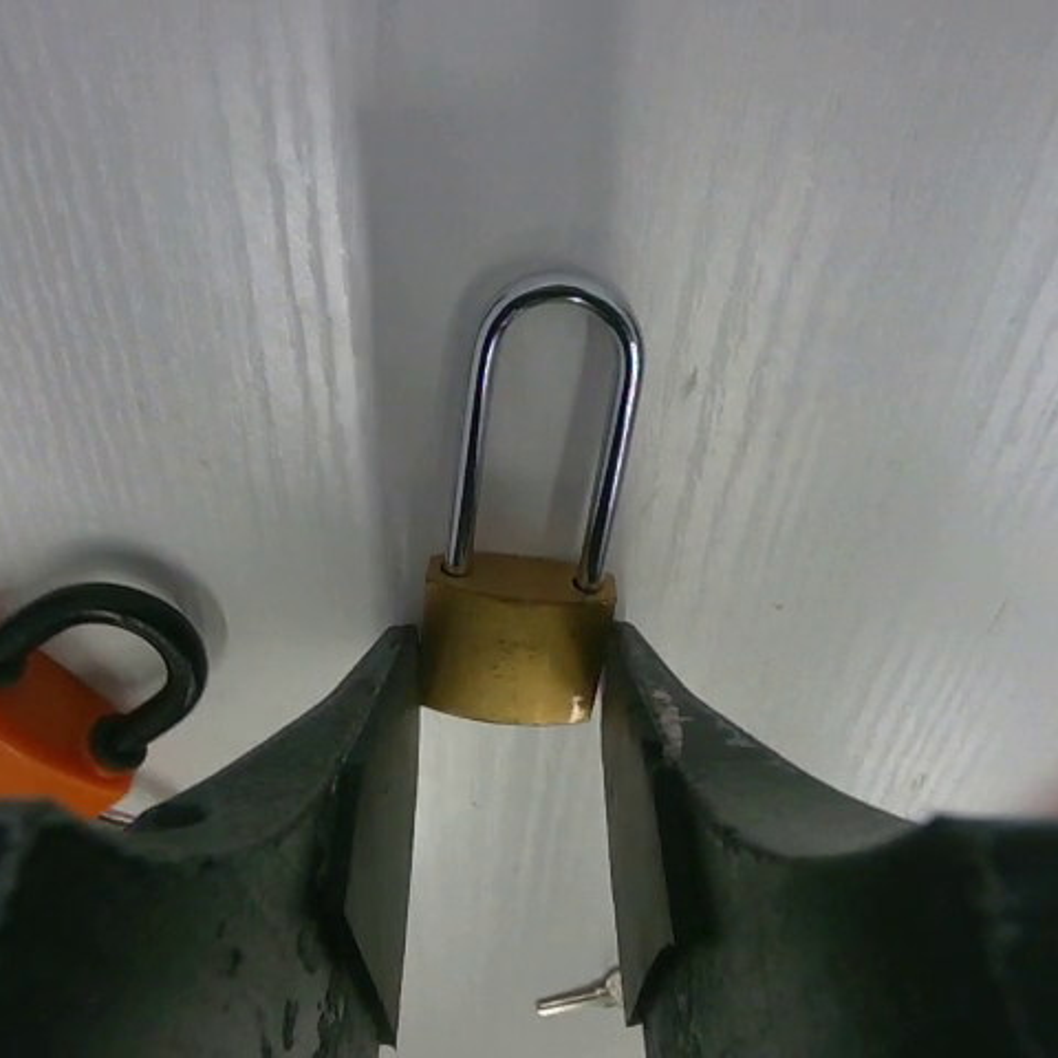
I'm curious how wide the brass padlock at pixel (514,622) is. 2.4cm
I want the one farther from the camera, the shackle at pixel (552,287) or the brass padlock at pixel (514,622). the brass padlock
